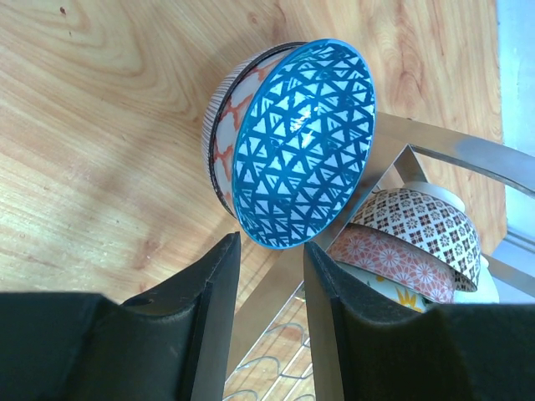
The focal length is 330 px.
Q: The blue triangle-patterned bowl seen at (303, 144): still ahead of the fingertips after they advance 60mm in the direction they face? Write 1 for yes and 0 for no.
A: 1
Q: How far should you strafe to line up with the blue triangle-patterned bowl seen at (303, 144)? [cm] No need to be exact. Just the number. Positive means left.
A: -2
